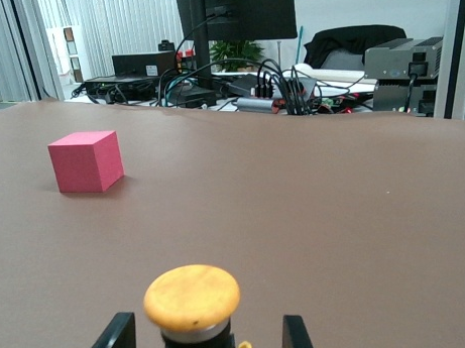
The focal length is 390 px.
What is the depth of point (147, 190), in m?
0.46
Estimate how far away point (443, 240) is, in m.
0.30
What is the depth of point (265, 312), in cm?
24.7
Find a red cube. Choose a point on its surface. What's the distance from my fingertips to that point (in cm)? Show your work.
Where the fingertips would meet: at (208, 346), depth ≈ 16.4 cm
Red cube: at (85, 158), depth ≈ 44.6 cm
Ahead = object depth − fingertip depth = 44.6 − 16.4 = 28.2 cm
Right of the fingertips ≈ -15.9 cm
Down from the fingertips ≈ -10.8 cm
Total distance = √(ahead² + right² + down²) = √(28.2² + (-15.9)² + (-10.8)²) = 34.1 cm
